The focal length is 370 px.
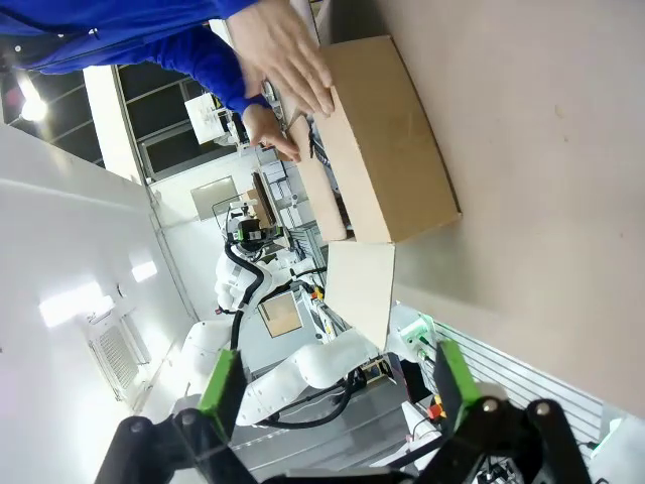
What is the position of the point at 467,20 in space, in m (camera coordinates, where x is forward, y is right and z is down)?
(0.278, 0.136, -0.217)

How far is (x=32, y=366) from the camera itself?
160.4cm

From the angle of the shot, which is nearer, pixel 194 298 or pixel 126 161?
pixel 126 161

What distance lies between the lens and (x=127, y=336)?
9.906 feet

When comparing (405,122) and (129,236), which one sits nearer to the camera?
(405,122)

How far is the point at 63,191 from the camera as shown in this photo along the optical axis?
2680mm

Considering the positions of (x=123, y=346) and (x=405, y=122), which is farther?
(x=123, y=346)

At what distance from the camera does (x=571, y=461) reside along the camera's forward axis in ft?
0.22

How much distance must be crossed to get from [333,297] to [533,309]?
0.41 m

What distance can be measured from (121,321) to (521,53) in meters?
3.54

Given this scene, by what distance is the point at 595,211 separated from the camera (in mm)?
234

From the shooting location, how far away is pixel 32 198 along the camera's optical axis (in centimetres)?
214.2

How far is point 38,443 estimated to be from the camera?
4.459 ft

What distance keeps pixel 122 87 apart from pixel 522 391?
617.2cm

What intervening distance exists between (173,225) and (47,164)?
2956 mm

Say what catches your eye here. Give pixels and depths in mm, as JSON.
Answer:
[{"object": "box", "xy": [388, 141], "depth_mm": 404}]

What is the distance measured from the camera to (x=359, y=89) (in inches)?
15.57

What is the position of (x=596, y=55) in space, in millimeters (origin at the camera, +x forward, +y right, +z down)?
(176, 190, -135)
